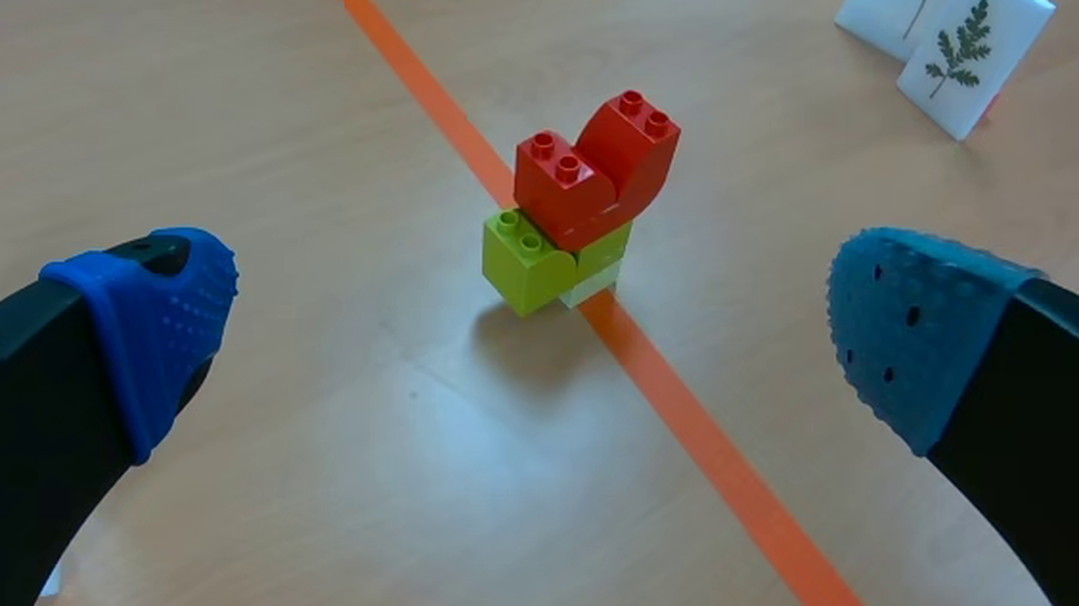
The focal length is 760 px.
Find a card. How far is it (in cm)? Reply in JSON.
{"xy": [988, 25], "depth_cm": 42.4}
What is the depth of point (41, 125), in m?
0.45
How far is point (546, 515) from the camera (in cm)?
30.7
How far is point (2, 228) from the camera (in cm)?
39.6
